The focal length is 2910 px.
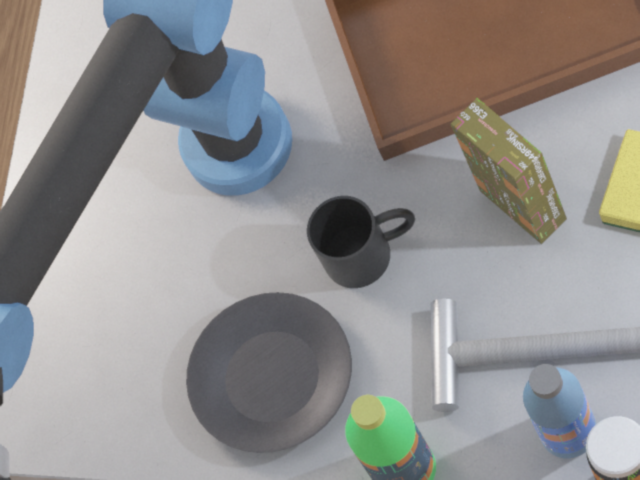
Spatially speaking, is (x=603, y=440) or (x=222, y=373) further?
(x=222, y=373)

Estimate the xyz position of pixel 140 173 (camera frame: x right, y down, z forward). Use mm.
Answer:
(-188, -70, 3054)

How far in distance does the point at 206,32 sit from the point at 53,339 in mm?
419

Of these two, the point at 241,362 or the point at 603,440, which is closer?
the point at 603,440

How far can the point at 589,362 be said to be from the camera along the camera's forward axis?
285.8cm

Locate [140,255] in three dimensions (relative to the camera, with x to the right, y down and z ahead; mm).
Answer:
(-186, 16, 3017)

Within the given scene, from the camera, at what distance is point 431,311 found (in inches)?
113.98

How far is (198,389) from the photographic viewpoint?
2926 millimetres

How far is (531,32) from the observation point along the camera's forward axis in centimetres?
301.1

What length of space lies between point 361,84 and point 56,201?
0.41 m

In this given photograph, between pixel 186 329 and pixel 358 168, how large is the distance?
0.24 meters

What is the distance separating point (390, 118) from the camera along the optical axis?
9.872 feet

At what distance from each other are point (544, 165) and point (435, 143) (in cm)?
21.4

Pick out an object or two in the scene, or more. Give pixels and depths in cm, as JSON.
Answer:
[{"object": "bottle", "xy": [558, 410], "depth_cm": 272.2}, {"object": "mug", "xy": [354, 239], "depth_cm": 296.3}]

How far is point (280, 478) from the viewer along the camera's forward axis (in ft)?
9.46

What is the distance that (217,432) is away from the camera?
2.90 m

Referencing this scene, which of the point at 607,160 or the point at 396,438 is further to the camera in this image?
the point at 607,160

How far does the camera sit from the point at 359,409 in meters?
2.71
